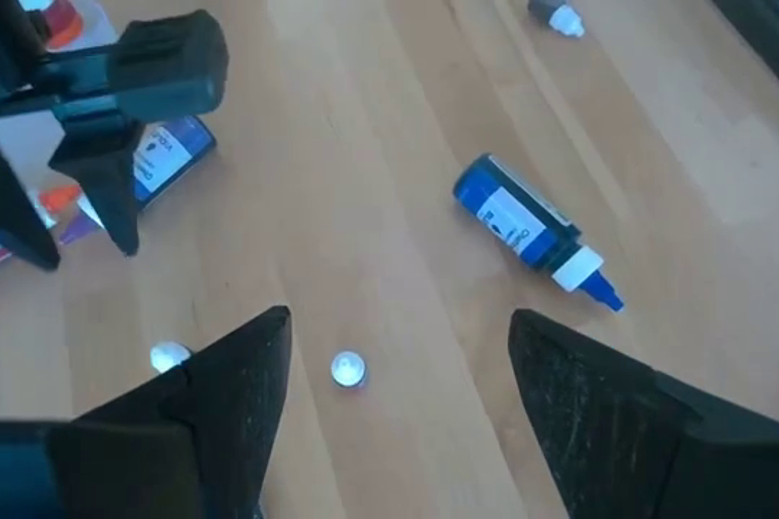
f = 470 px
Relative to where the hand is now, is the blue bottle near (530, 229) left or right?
It's right for the blue bottle near (530, 229).
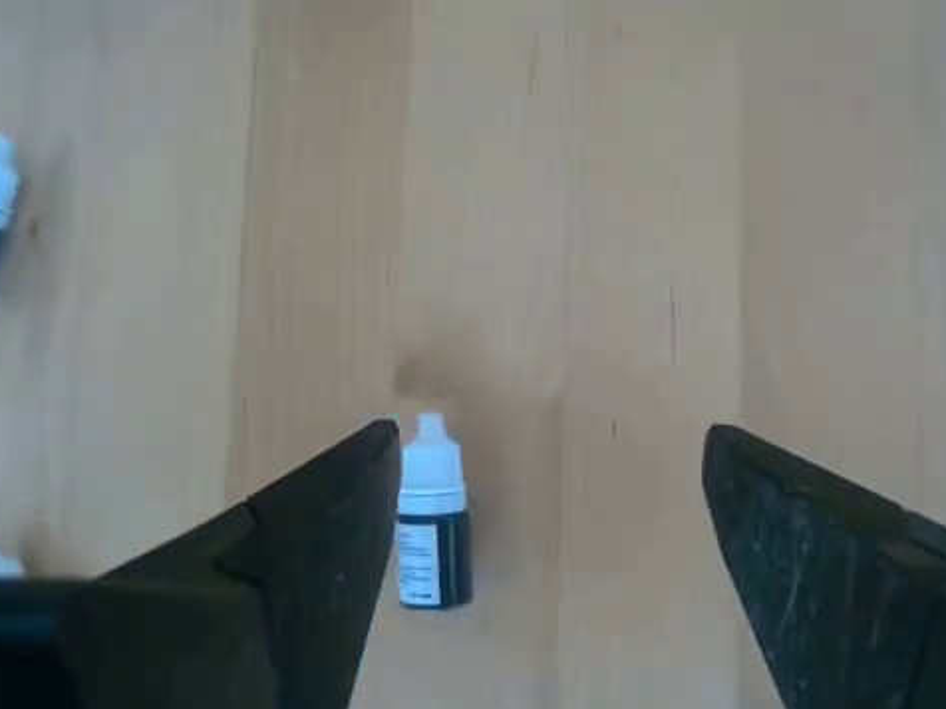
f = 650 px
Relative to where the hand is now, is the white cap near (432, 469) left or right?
It's left for the white cap near (432, 469).
